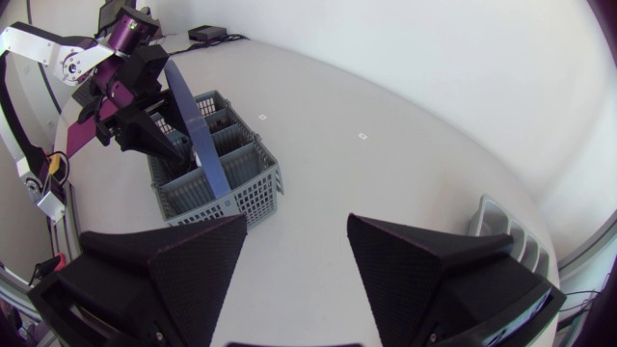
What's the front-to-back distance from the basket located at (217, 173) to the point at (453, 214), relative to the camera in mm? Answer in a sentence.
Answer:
That's about 145 millimeters.
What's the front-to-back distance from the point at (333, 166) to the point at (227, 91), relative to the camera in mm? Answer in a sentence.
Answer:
That's about 168 millimeters.
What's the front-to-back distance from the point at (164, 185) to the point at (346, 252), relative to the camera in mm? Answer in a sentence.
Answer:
That's about 65 millimeters.
